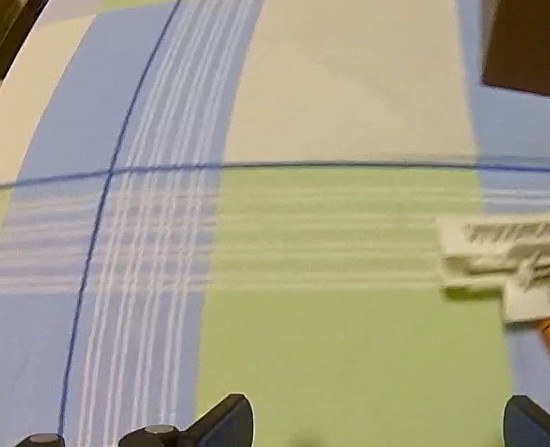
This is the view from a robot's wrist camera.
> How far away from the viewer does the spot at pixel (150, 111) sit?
33.8 centimeters
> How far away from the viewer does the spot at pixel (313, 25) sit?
36.3 centimeters
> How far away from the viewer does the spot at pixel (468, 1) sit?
36.1 centimeters
